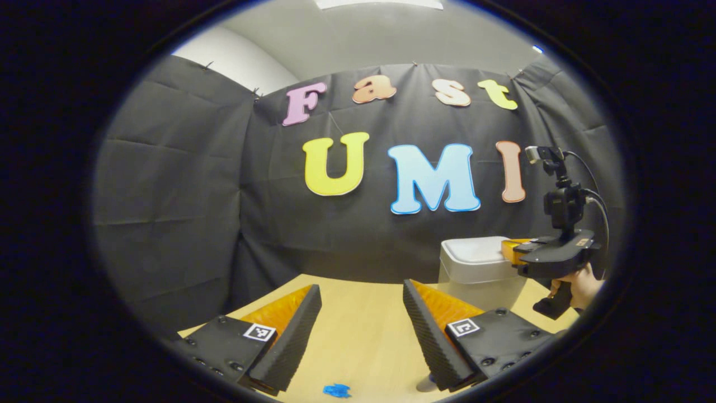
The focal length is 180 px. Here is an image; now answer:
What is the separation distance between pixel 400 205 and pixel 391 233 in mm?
106

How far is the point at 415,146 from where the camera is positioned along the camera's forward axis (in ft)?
1.753

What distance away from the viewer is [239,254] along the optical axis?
0.766m

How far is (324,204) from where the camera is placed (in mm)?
633

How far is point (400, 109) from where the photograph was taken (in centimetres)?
55.2

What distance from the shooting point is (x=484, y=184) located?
474mm

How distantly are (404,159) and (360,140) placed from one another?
0.584 ft

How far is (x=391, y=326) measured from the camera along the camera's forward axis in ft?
0.958

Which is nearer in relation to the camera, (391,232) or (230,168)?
(391,232)

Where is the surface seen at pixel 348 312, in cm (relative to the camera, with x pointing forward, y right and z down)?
(35.7, -1.9, 28.3)

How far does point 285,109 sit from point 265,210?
1.857 feet

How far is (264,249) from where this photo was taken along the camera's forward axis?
0.718 m

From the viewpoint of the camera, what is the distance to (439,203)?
1.684ft

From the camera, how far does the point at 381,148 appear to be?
57.4 centimetres

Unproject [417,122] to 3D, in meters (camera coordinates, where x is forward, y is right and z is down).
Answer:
(0.536, 0.210, -0.336)

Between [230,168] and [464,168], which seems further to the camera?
[230,168]

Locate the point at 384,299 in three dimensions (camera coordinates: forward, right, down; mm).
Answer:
(416, 74, 279)

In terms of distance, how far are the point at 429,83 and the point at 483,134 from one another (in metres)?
0.315

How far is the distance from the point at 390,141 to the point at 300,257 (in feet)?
1.959

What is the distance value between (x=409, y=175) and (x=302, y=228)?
0.442 m

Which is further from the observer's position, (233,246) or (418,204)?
(233,246)
